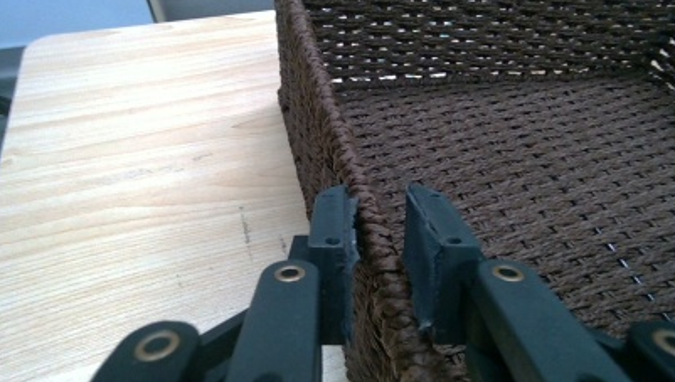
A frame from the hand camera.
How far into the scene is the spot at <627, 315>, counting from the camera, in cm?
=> Around 19.8 cm.
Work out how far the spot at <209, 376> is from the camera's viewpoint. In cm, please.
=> 6.1 cm, roughly.
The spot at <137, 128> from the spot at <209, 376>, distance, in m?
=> Close to 0.277 m.
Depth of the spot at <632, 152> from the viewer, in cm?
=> That's 28.4 cm.
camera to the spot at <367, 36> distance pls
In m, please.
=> Looks like 0.283 m.
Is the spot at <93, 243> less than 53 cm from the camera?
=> Yes.
